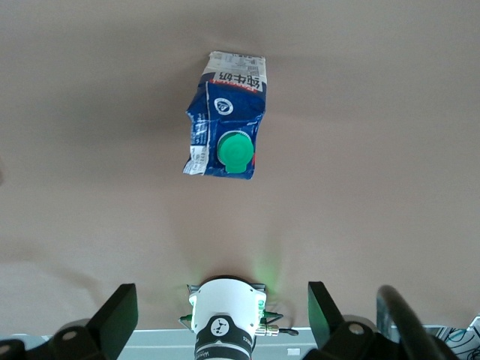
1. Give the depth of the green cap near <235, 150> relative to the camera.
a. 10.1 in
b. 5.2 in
a
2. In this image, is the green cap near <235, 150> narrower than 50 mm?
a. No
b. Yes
b
